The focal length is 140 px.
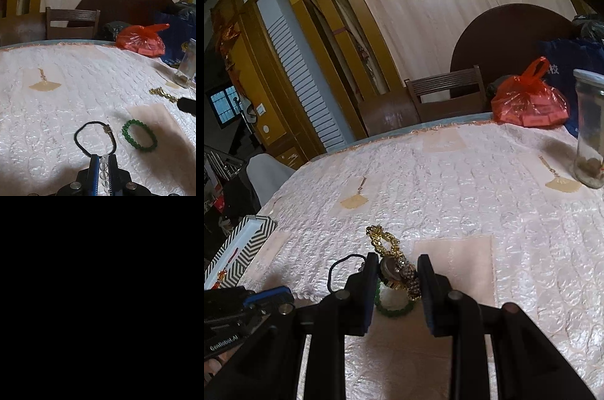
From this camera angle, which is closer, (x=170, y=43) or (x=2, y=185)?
(x=2, y=185)

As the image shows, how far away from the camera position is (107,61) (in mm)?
455

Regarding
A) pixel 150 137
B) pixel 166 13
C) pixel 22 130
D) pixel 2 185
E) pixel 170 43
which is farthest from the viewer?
pixel 166 13

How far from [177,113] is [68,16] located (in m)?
0.92

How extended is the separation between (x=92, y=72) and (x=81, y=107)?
0.15m

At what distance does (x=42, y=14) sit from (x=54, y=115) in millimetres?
916

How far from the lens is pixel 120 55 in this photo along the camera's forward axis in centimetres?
53.6

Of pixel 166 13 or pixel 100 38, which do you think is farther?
pixel 166 13

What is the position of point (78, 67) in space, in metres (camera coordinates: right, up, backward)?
(-0.056, 0.087, -0.387)

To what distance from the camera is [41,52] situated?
452mm

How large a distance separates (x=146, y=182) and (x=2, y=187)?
191 mm

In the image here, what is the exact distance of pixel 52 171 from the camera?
150mm

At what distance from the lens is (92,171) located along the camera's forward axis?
84 millimetres

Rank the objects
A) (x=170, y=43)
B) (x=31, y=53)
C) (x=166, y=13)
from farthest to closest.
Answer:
(x=166, y=13) > (x=170, y=43) > (x=31, y=53)

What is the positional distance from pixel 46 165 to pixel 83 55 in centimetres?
39.1

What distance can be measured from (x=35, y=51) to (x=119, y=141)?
443 millimetres

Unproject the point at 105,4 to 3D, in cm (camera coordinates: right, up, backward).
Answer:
(4.7, 80.4, -100.1)

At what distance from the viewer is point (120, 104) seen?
282 mm

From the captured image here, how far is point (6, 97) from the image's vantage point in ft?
0.81

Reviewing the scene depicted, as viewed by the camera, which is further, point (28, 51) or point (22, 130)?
point (28, 51)

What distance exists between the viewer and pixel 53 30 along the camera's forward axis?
84.3 cm

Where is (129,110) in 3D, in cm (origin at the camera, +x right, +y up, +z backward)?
(6.2, -2.4, -27.1)

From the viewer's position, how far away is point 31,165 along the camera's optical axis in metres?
0.15
